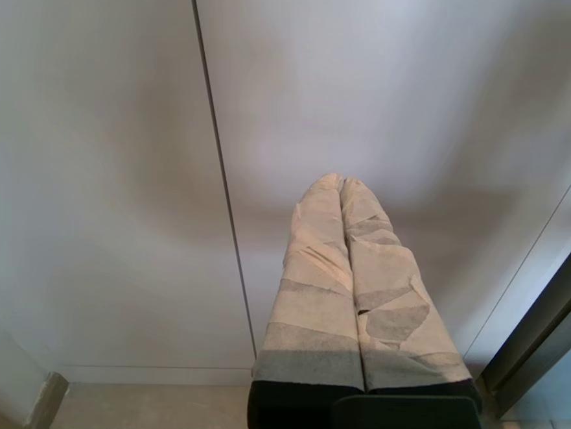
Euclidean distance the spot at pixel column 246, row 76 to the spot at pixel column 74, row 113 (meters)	0.201
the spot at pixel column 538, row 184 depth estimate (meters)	0.546
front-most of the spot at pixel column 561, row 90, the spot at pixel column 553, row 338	spot at pixel column 561, row 90
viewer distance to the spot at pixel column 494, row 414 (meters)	1.002
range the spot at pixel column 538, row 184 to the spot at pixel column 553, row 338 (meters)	0.392
